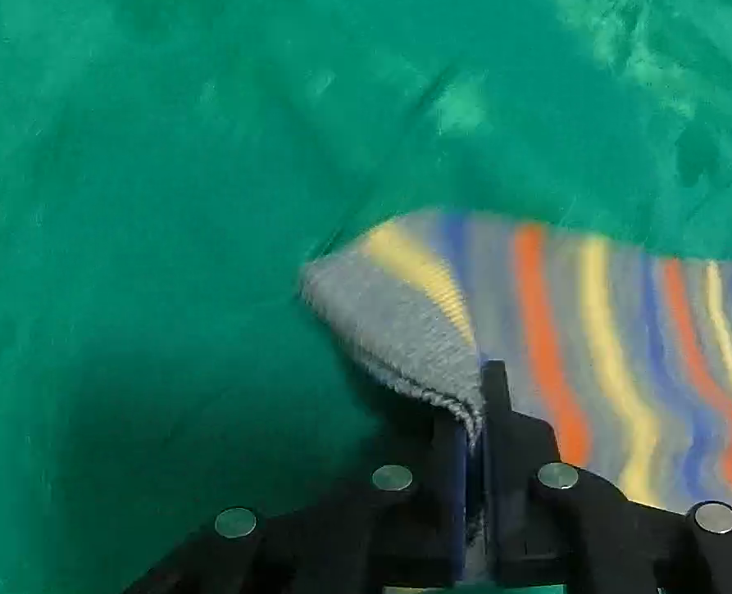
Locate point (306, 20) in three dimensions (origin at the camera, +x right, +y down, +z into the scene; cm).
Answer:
(-2.3, -8.8, 14.6)

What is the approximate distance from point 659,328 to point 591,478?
3.80 inches

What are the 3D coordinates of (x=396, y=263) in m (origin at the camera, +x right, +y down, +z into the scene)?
(0.008, -0.009, 0.127)

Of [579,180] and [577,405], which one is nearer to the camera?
[577,405]

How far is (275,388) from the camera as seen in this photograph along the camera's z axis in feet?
0.373

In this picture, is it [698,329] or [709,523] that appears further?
[698,329]

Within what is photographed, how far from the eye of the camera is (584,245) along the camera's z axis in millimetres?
149

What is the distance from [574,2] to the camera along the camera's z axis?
193 millimetres

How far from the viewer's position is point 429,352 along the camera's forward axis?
0.115m

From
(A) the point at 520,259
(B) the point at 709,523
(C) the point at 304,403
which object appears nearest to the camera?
(B) the point at 709,523

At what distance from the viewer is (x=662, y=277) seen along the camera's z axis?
0.509 feet

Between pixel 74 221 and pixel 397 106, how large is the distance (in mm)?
99

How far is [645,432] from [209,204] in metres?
0.139

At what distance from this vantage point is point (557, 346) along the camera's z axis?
13.4 centimetres

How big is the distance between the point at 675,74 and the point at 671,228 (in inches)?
4.00

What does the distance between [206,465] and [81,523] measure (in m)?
0.035

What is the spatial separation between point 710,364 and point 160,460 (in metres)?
0.176

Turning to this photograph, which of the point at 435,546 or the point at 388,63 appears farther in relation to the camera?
the point at 388,63

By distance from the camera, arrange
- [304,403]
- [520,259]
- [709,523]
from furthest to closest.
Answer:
[520,259], [304,403], [709,523]

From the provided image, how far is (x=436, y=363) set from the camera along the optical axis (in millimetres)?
113

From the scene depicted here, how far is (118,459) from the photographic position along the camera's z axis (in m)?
0.099

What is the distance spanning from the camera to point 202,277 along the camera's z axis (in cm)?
11.6

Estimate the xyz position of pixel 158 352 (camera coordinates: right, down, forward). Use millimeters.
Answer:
(-48, 13, 109)
